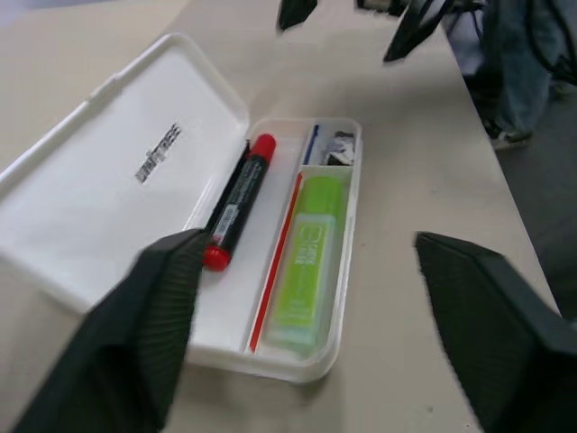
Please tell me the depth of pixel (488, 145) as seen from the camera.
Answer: 9.9 inches.
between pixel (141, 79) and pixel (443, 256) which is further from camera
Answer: Pixel (141, 79).
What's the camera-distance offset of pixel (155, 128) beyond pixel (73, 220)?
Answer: 1.9 inches.
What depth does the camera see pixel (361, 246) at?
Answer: 8.0 inches.
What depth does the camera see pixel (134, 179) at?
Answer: 7.4 inches.
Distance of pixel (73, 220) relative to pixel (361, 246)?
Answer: 5.7 inches.
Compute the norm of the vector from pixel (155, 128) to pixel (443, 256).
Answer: 6.9 inches.
